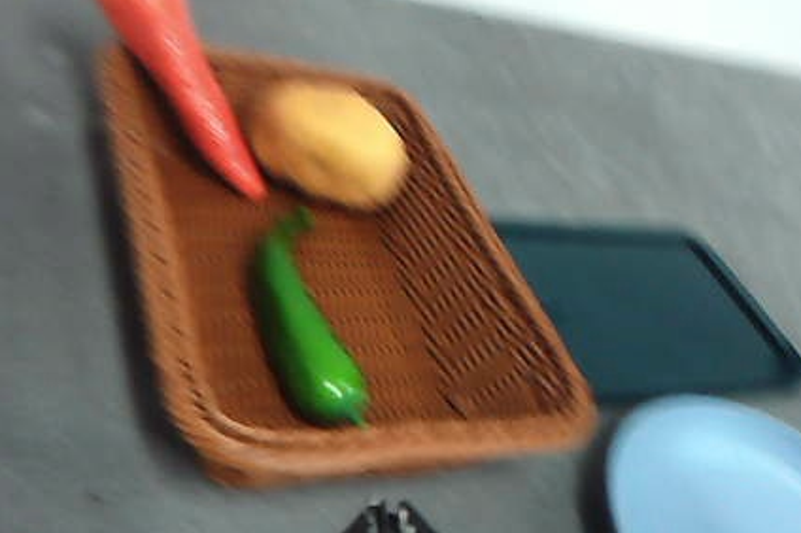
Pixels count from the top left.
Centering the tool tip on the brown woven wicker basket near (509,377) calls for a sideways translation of 58 mm right.
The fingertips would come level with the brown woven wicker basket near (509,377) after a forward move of 276 mm.
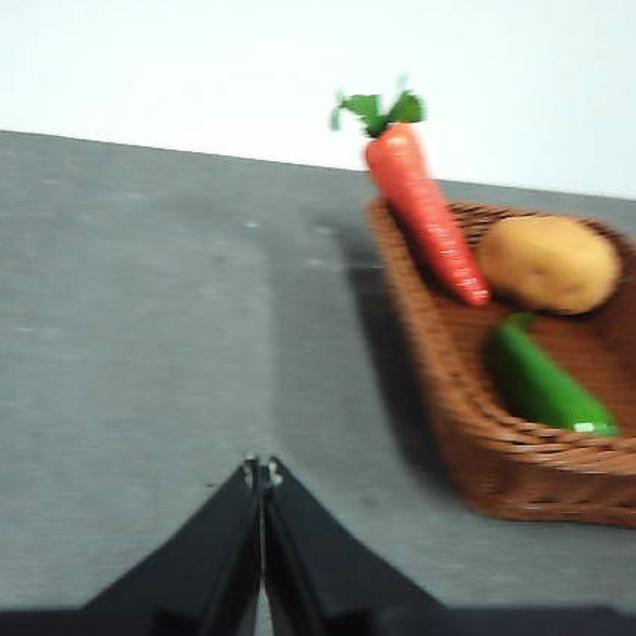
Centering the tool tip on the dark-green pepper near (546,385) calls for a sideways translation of 141 mm right.
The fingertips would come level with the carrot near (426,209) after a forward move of 346 mm.
